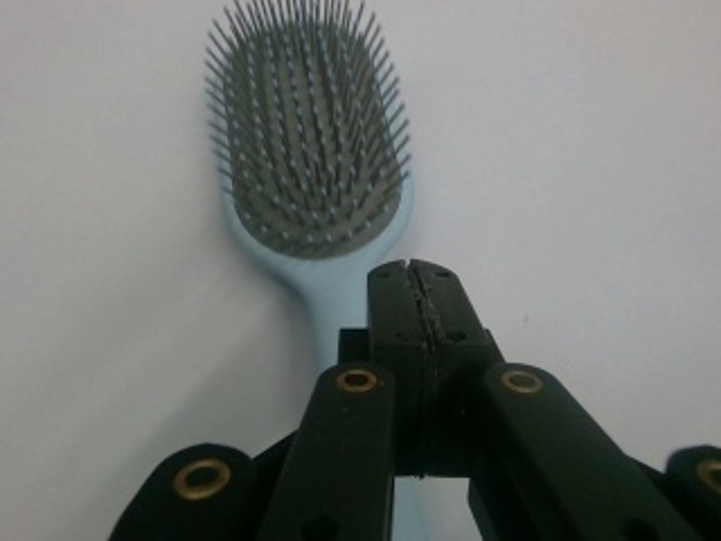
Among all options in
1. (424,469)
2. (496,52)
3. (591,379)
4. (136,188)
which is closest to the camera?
(424,469)

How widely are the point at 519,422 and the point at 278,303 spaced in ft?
0.440

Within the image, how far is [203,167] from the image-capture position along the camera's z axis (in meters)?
0.206

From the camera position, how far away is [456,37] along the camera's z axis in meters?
0.227

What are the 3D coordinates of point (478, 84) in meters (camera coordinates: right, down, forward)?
(0.053, -0.084, 0.219)

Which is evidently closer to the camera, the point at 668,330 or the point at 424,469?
the point at 424,469

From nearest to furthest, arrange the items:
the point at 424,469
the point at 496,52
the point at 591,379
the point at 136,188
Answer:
1. the point at 424,469
2. the point at 591,379
3. the point at 136,188
4. the point at 496,52

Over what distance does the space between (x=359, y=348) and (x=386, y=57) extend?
0.564 ft

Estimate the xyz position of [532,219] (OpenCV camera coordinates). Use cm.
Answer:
(7.0, -2.1, 19.8)

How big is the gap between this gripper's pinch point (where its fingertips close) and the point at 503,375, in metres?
0.042

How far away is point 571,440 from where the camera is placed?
60 millimetres

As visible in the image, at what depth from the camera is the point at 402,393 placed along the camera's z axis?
0.080 metres

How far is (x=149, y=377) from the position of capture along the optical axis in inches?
7.03

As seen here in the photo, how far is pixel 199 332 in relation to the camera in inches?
7.24

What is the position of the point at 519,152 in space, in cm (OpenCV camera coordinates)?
(6.8, -5.1, 20.8)

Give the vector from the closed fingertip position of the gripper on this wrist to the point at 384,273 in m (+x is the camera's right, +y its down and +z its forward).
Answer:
(-0.005, -0.007, 0.001)

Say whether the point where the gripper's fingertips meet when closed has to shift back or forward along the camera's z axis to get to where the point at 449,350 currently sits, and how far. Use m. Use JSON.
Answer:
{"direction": "back", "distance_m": 0.034}

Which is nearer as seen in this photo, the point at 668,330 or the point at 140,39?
the point at 668,330

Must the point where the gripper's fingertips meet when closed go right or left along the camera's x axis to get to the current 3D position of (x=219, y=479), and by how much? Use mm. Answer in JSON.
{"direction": "left", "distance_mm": 27}

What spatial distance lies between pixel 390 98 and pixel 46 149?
15.0 cm

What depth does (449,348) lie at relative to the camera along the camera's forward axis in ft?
0.261

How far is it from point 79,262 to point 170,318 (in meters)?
0.045

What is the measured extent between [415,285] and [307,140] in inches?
3.86

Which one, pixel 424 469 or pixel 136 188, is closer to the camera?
pixel 424 469

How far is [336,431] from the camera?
0.201 ft

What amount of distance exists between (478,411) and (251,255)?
12.2cm

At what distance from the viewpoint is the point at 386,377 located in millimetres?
72
